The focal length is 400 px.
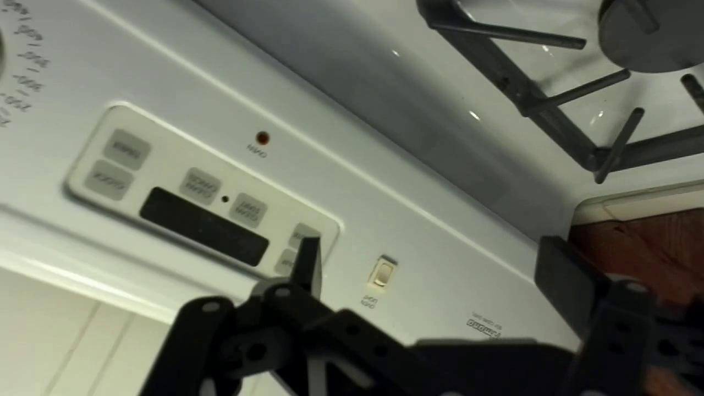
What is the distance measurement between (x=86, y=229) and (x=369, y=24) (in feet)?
0.791

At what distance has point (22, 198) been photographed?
19.0cm

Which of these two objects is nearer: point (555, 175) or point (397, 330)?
point (397, 330)

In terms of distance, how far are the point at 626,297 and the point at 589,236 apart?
1.299 feet

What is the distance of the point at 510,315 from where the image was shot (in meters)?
0.338

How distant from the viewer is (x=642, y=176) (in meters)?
0.381

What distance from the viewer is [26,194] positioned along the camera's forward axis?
190 millimetres

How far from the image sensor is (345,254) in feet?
0.871

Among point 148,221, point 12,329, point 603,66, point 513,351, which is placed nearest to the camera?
point 513,351

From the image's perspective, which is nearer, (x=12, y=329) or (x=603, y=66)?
(x=12, y=329)

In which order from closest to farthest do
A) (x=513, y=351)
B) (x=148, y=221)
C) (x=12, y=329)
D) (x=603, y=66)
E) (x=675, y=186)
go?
(x=513, y=351), (x=148, y=221), (x=12, y=329), (x=603, y=66), (x=675, y=186)

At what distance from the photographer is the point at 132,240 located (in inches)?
8.35

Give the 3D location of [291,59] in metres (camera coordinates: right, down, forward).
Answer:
(-0.052, -0.115, 0.327)

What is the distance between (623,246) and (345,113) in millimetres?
344

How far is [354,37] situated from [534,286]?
259 mm

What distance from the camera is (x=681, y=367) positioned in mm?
114

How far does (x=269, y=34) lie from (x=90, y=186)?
0.590 feet

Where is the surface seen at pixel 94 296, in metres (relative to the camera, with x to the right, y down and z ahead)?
(-0.137, 0.050, 0.211)

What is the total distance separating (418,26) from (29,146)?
0.259 meters

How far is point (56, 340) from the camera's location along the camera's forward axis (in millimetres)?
264

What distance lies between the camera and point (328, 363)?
3.66 inches

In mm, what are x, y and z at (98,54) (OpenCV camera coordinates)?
(-124, -71, 194)

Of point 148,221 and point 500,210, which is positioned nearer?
point 148,221
